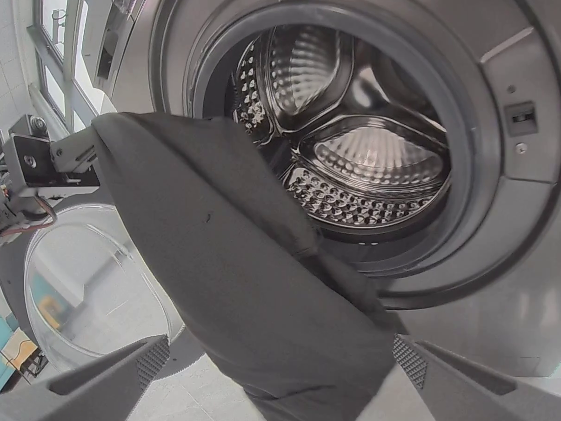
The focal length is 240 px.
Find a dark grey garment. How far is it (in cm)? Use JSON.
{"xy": [282, 316], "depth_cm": 20.2}
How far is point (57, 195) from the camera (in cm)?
18.0
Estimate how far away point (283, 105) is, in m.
0.534
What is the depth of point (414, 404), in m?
0.347
